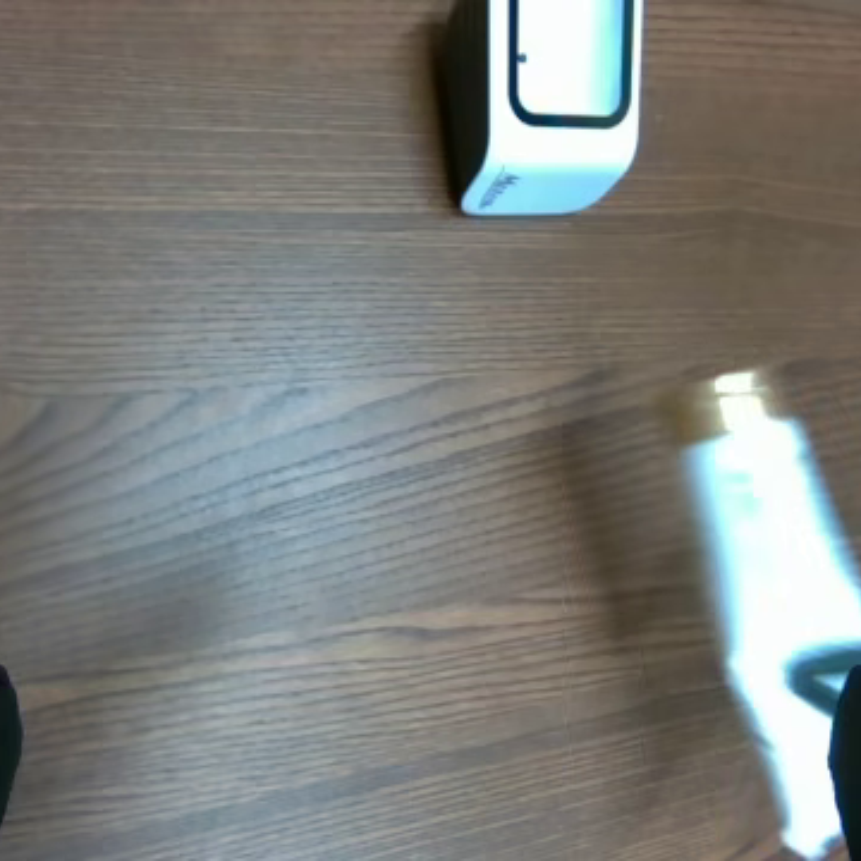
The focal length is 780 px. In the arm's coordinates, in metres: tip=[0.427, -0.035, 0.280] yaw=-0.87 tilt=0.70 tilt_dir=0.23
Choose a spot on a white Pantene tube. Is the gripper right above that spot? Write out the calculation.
White Pantene tube: pixel (795, 608)
Spot straight below the gripper: (190, 593)
Gap right in the picture ~ 0.232 m
Gap up in the picture ~ -0.002 m
Picture right, in the arm's axes = (cos(yaw), sin(yaw)) = (cos(-0.87), sin(-0.87)) = (0.645, -0.764)
Picture up, in the arm's axes = (-sin(yaw), cos(yaw)) = (0.764, 0.645)
Move = gap right * picture right + gap up * picture up = 0.232 * (0.645, -0.764) + (-0.002) * (0.764, 0.645) = (0.148, -0.179) m
Target = tip + move = (0.427, -0.035) + (0.148, -0.179) = (0.575, -0.214) m
Distance to move = sqrt(0.148**2 + (-0.179)**2) = 0.232 m
Lined up (within 0.02 m)? 0.232 >= 0.02, so no
